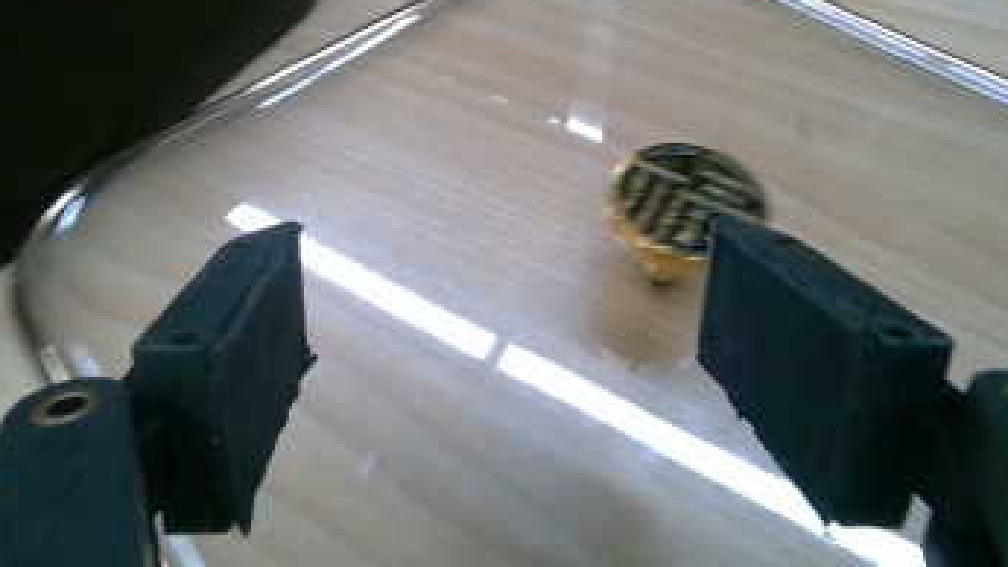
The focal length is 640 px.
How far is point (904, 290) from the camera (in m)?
0.15
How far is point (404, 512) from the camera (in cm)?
12.5
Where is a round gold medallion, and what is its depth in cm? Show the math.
Location: (679, 182)
Edge pixels: (625, 246), (730, 157)
Apparent size = √((730 - 625)² + (246 - 157)²) = 138 px
Physical size ≈ 3.0 cm
Depth = focal length · physical size / apparent size = 640 · 3.0 / 138 = 13.9 cm
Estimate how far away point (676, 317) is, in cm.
15.0
